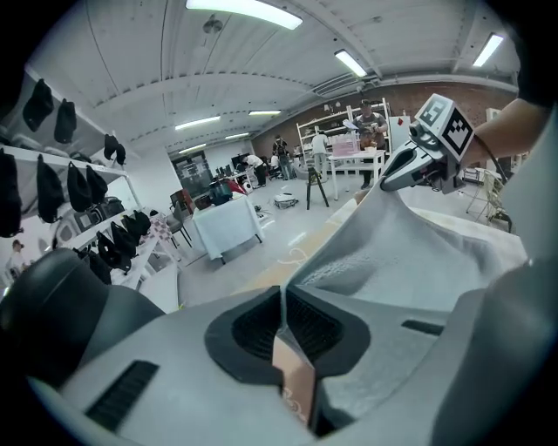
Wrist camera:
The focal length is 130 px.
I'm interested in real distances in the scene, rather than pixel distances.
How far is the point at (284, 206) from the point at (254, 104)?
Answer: 3.12 meters.
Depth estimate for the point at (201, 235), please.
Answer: 1.20 meters.
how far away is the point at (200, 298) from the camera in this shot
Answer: 1.07 meters.
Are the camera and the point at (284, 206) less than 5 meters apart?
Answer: Yes.
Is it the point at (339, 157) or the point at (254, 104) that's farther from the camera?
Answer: The point at (254, 104).
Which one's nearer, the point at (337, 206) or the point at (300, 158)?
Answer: The point at (337, 206).
